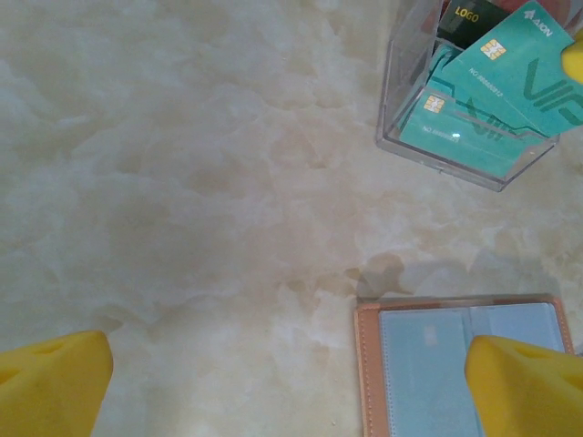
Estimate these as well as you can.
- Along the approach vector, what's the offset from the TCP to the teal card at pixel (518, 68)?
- 149 mm along the approach axis.
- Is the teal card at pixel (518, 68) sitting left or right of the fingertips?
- From what I can see, right.
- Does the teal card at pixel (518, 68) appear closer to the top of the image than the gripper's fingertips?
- Yes.
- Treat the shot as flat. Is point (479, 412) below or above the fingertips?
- In the shot, point (479, 412) is below the fingertips.
